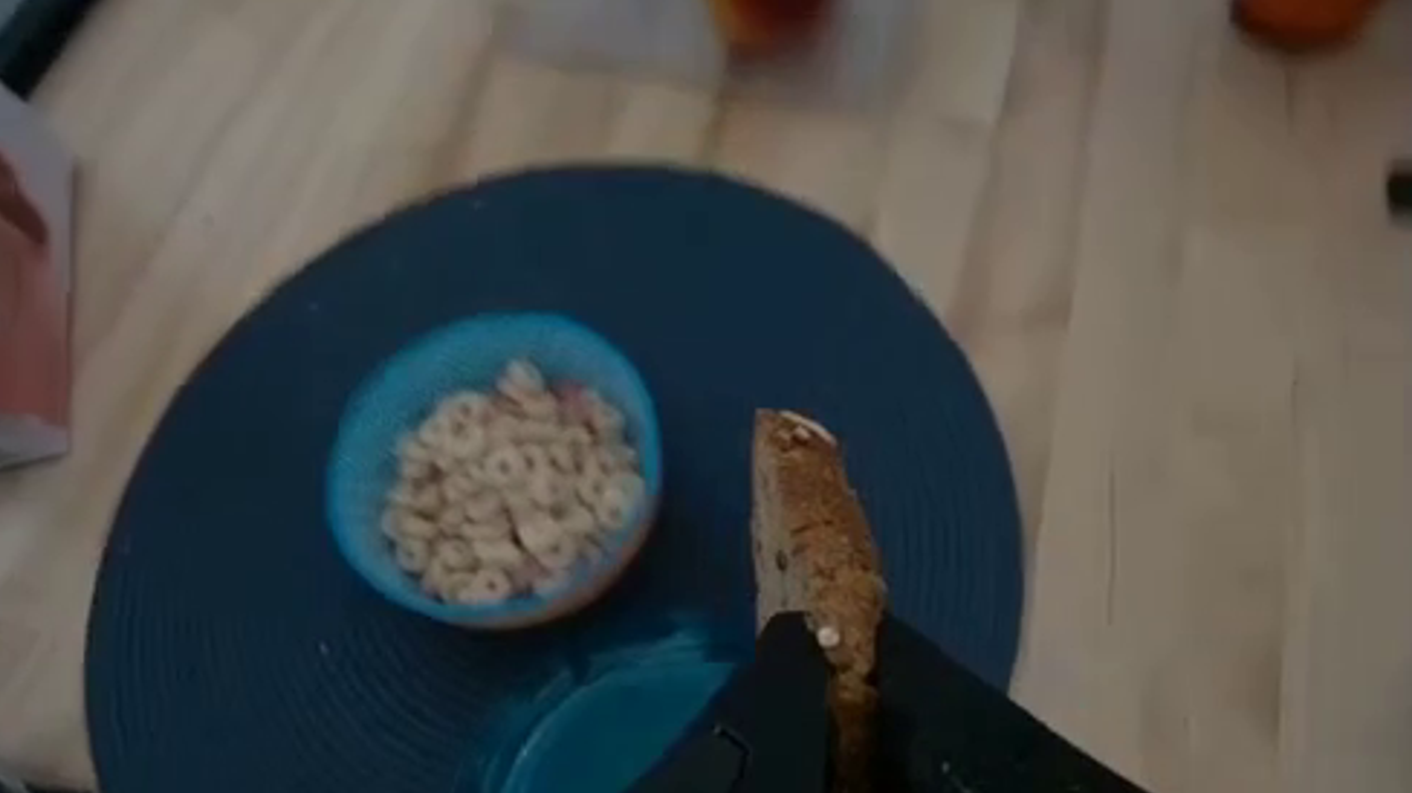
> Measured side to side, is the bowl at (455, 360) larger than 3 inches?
Yep
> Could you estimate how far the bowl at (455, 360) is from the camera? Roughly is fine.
The depth is 14 inches.
